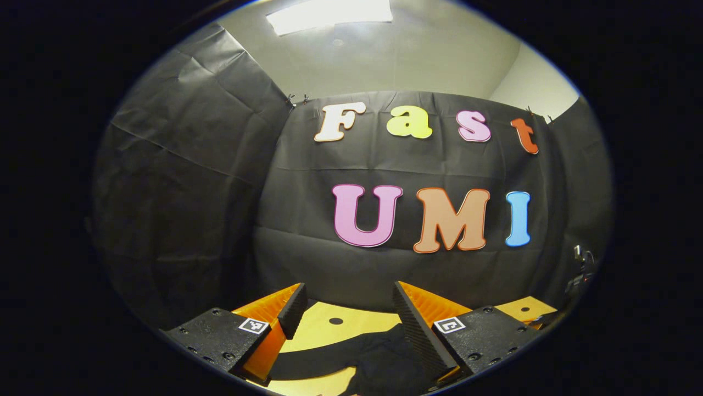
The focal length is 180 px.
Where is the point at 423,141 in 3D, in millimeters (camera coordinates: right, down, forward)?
(335, -308, 719)

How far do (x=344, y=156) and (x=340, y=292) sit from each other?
2.266 ft

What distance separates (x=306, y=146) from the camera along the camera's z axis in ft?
2.89

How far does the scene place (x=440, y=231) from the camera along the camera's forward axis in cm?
60.5

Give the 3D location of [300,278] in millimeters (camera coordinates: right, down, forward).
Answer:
(-221, 390, 670)

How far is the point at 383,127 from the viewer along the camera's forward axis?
79.0 cm

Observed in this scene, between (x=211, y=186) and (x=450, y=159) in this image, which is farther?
(x=450, y=159)

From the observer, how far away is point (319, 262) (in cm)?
67.7

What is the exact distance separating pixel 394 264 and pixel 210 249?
736 mm

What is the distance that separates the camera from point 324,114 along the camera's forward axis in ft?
3.01

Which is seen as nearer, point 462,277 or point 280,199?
point 462,277

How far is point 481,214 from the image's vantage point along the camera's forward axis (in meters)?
0.56

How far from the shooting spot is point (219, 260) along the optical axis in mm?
534

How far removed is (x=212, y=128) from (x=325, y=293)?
35.38 inches

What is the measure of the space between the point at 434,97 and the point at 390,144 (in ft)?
1.53

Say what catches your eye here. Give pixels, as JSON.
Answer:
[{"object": "garment", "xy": [379, 358]}]

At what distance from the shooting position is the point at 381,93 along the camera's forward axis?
853mm

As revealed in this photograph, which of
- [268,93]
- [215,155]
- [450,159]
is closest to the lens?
[215,155]
